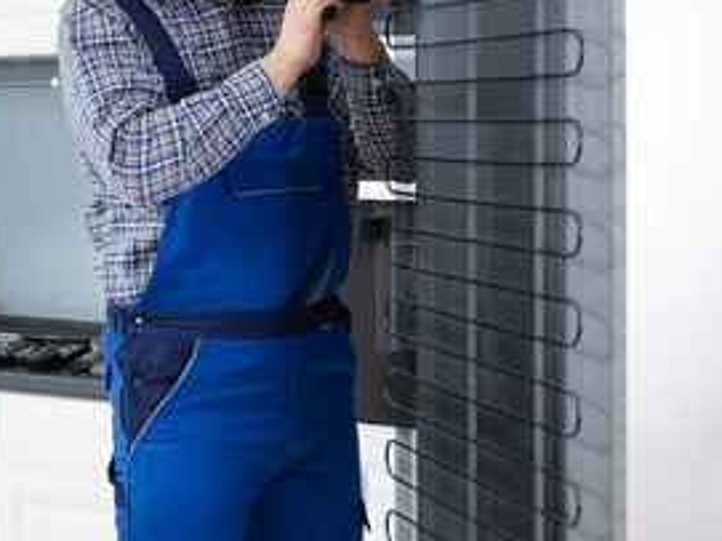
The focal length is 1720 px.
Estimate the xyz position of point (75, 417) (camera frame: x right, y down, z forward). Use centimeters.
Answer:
(-50, 26, 301)

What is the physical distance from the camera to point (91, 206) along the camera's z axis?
2.07 meters

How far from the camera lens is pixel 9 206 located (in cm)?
373

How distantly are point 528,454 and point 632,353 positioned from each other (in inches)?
9.7

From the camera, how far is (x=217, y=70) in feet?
6.69

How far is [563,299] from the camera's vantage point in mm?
1565

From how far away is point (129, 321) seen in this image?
2.00 meters

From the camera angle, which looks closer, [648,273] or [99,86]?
[648,273]

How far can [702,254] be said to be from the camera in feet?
4.71

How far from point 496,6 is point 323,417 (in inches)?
21.9

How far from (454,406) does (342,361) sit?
22cm

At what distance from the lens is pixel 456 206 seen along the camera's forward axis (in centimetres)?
182

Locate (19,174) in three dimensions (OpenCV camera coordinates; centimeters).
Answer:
(-74, -21, 371)

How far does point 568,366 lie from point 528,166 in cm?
19

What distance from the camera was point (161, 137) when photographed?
6.12ft

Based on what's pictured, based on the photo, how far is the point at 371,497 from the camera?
8.45 ft

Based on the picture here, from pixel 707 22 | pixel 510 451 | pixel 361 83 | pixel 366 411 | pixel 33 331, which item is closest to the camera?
pixel 707 22

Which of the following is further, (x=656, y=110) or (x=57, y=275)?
(x=57, y=275)

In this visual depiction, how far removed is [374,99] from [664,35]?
66 cm

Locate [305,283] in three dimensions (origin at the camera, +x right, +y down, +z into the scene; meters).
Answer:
(-0.06, 0.02, 1.99)

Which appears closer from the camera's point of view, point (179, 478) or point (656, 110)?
point (656, 110)

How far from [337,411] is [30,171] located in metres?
1.85

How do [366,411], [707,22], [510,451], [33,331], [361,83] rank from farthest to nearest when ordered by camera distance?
[33,331]
[366,411]
[361,83]
[510,451]
[707,22]
